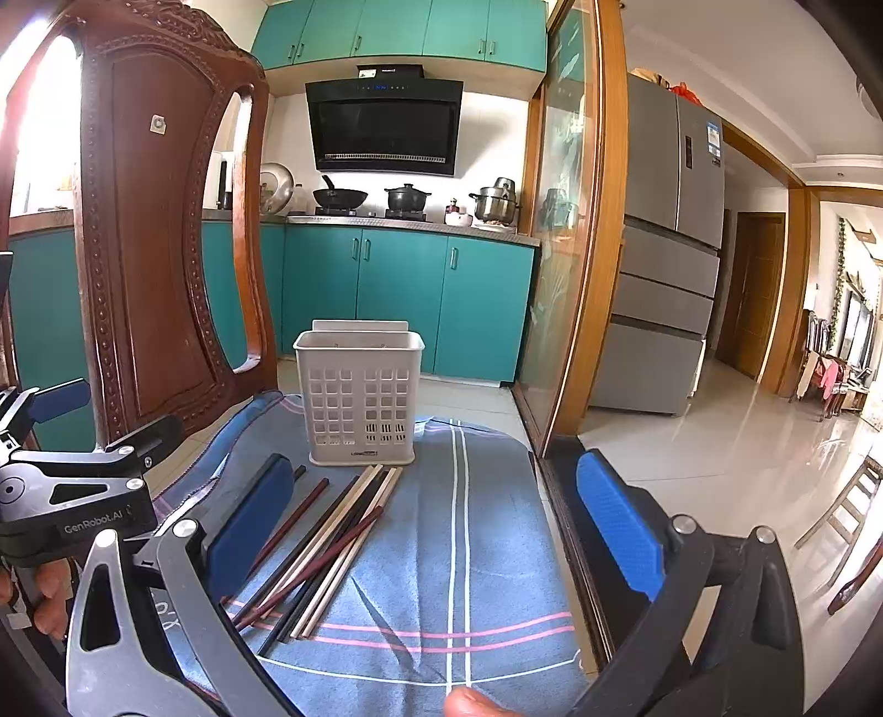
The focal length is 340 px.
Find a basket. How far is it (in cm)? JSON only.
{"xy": [359, 403], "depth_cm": 37.1}
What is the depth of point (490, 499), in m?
0.348
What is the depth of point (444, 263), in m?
1.562
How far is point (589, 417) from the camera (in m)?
1.535
